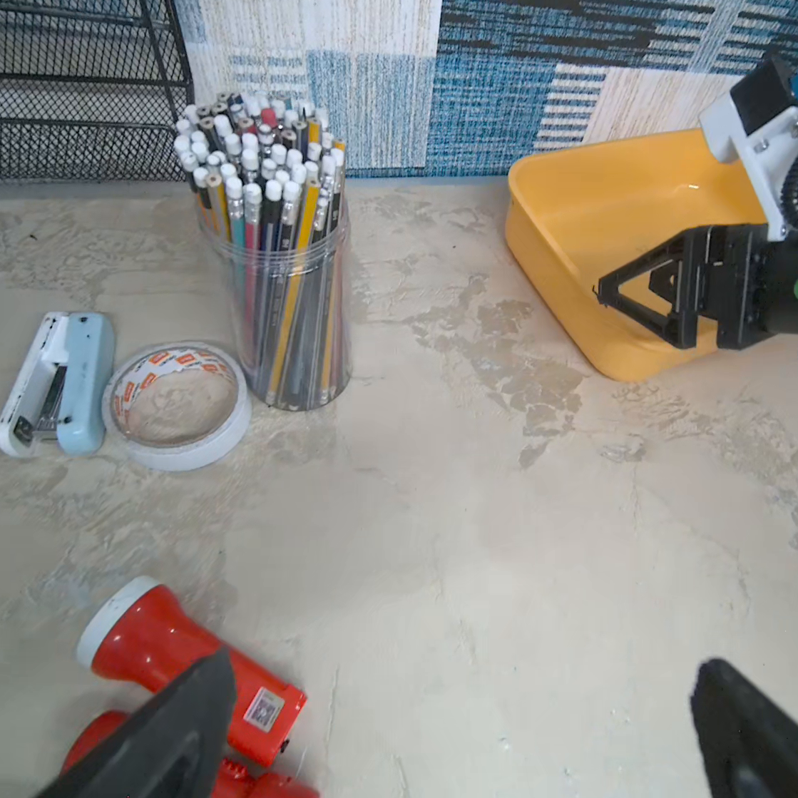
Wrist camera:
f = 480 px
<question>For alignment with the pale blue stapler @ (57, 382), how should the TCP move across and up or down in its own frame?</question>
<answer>Left 28.5 cm, down 4.2 cm</answer>
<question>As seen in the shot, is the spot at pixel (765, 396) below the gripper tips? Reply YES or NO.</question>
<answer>NO</answer>
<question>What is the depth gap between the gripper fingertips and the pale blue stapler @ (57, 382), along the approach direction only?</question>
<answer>24.3 cm</answer>
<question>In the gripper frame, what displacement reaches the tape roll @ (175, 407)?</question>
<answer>Left 22.1 cm, down 6.9 cm, forward 26.1 cm</answer>
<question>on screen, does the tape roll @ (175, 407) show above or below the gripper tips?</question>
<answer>Above</answer>
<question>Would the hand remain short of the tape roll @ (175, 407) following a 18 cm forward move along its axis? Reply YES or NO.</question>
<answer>YES</answer>
